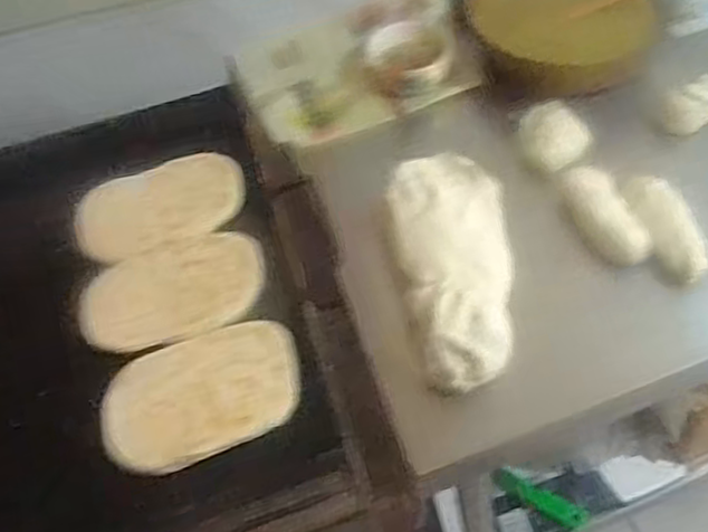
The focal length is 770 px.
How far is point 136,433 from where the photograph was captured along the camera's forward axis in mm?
657

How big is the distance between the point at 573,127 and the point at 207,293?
1.498ft

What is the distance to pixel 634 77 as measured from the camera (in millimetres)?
979

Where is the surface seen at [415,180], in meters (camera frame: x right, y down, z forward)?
(0.069, -0.095, 0.841)

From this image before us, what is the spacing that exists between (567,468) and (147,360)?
31.48 inches

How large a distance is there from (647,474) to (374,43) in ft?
2.696

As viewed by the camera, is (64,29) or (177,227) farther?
(64,29)

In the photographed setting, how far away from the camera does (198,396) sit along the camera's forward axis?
679 mm

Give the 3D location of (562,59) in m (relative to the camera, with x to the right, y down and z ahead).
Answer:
(0.280, -0.277, 0.998)

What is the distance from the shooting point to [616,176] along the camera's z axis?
3.293ft

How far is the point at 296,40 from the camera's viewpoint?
104.5 cm

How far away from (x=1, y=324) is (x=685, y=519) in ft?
4.118

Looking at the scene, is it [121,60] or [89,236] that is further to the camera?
[121,60]

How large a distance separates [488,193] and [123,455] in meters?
0.435

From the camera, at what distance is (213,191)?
32.25 inches

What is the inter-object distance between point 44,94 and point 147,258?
0.393 m

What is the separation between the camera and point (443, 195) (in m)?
0.821

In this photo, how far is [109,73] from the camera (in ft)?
3.441

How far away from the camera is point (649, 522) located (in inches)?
56.07

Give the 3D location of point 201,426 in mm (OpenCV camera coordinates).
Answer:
(-123, 130, 663)

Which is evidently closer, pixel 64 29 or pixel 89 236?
pixel 89 236
